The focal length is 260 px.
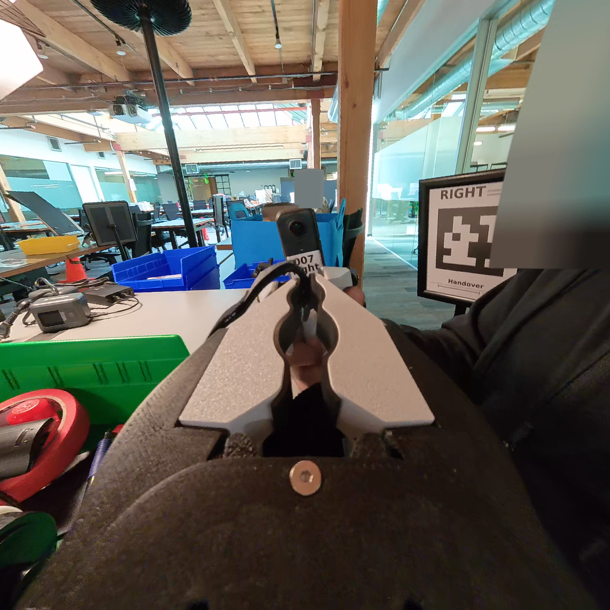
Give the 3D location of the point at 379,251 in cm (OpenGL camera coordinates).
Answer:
(141.3, 100.5, -483.4)

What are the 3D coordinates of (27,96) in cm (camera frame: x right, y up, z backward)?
(-491.0, 370.0, -453.3)

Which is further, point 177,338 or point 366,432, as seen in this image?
point 177,338

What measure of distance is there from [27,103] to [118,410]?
7419 mm

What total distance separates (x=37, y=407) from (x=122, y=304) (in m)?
0.439

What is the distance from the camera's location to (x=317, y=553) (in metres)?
0.041

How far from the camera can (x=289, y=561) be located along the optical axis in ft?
0.133

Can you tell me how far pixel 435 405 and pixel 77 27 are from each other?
614.0 cm

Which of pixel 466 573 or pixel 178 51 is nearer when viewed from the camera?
pixel 466 573

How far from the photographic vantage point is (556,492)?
0.188 metres

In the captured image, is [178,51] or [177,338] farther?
[178,51]

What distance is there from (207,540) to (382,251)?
511.2 cm

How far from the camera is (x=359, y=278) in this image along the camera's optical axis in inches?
74.09

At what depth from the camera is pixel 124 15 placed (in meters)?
1.163

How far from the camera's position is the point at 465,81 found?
3.118 meters

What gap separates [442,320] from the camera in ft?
7.471

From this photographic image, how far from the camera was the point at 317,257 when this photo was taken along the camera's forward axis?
298mm

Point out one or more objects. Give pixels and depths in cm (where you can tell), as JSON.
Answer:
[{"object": "red tape roll", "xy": [74, 426], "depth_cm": 23.6}, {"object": "black cord", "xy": [298, 271]}, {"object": "white table", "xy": [158, 313], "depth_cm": 56.6}, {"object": "green bin", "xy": [92, 369], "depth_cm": 26.9}]
